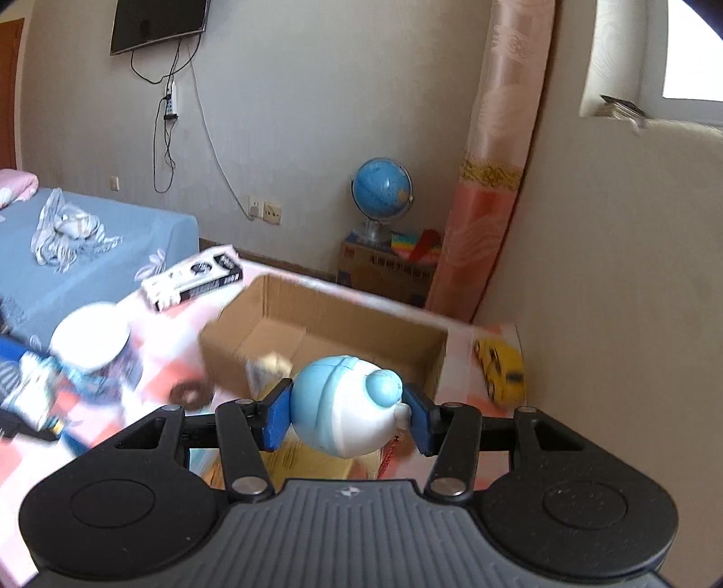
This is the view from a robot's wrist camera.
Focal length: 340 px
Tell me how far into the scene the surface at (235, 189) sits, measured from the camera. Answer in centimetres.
138.1
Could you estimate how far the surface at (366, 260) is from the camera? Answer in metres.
1.108
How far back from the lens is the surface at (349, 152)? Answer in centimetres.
116.3
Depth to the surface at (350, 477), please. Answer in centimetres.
22.5
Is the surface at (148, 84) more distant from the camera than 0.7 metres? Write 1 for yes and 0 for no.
1
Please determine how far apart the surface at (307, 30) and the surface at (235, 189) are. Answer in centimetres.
76.3
